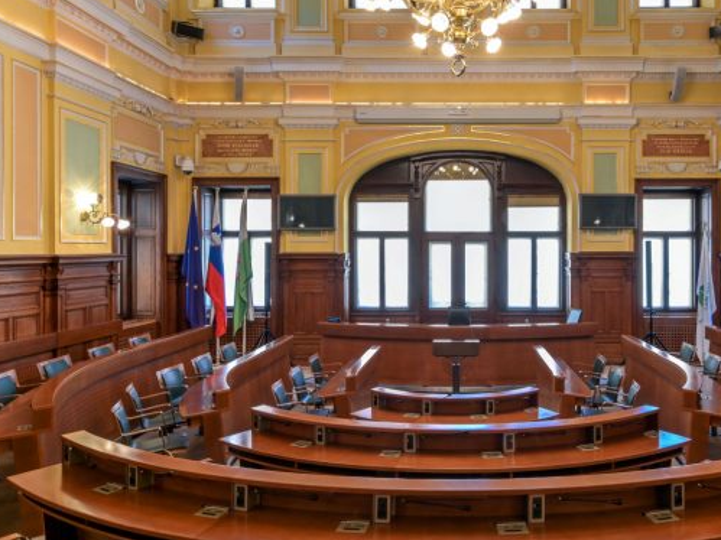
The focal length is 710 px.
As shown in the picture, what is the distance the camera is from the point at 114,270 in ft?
32.8

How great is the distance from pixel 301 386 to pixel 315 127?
537 centimetres

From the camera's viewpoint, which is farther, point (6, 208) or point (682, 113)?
point (682, 113)

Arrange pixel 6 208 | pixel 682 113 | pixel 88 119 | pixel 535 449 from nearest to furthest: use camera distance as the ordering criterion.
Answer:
pixel 535 449 < pixel 6 208 < pixel 88 119 < pixel 682 113

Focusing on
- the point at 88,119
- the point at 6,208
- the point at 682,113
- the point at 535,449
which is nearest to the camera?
the point at 535,449

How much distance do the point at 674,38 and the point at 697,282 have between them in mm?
4143

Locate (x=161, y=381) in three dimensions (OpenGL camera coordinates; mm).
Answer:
(-1958, -1088, -7797)

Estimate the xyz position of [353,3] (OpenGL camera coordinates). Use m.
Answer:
(-0.10, 4.57, -11.92)

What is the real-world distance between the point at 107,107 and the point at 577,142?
23.3ft

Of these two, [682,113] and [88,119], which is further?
[682,113]

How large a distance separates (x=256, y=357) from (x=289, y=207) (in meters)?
4.02

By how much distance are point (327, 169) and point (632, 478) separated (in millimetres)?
9018

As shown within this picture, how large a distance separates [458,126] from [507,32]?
176 cm

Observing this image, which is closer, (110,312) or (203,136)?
(110,312)

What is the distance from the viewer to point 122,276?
482 inches

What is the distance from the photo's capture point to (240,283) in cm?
1008

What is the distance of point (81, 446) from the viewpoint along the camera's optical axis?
15.2 ft

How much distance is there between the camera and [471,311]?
12472mm

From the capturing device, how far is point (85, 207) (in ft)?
30.8

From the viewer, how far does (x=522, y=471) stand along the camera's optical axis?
14.7ft

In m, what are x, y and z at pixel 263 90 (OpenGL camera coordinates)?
(-1.58, 3.06, -12.13)

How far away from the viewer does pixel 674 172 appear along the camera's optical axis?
446 inches

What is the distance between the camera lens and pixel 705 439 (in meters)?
5.90
